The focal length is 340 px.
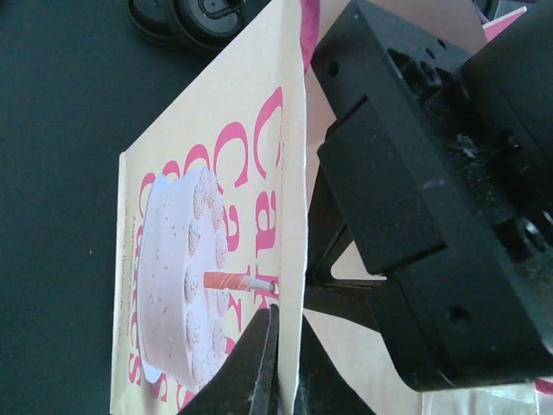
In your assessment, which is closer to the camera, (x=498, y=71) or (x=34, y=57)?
(x=498, y=71)

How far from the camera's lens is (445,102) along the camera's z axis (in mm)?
58

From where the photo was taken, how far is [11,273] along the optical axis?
0.322 meters

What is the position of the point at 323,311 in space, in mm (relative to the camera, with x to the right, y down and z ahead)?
(17, 37, 124)

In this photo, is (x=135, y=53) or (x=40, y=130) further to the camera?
(x=135, y=53)

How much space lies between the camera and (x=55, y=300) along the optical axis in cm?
32.3

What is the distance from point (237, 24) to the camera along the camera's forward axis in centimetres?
37.2

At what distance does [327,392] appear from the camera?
5.4 cm

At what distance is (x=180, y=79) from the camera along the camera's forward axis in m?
0.383

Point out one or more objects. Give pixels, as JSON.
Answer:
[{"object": "bag", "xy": [206, 224]}]

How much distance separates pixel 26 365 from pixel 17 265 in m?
0.092

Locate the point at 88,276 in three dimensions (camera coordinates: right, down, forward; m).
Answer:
(-0.186, 0.065, 0.331)

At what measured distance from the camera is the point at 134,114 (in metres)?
0.368

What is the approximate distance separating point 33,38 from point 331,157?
17.57 inches

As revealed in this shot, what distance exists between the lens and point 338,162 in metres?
0.067

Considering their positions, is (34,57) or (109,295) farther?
(34,57)

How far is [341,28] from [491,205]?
40 millimetres

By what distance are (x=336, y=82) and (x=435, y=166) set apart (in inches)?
1.02
